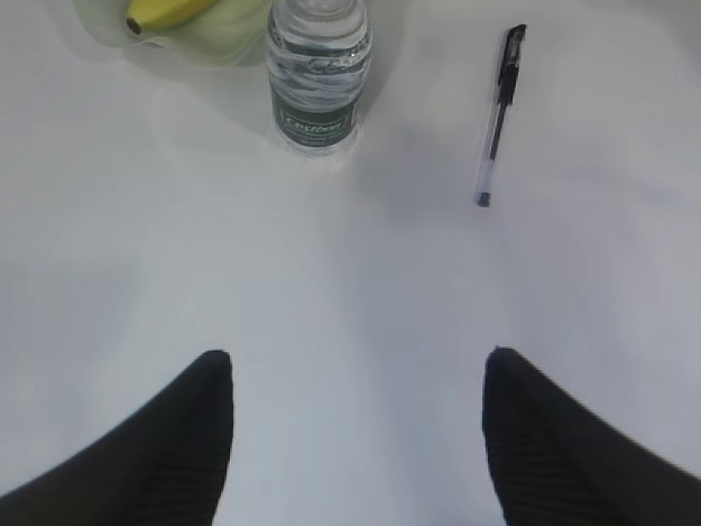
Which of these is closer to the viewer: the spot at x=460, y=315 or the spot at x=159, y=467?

spot at x=159, y=467

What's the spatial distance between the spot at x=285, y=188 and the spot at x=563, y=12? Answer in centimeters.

26.4

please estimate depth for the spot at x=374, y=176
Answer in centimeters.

39.6

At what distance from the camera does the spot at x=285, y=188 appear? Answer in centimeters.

38.8

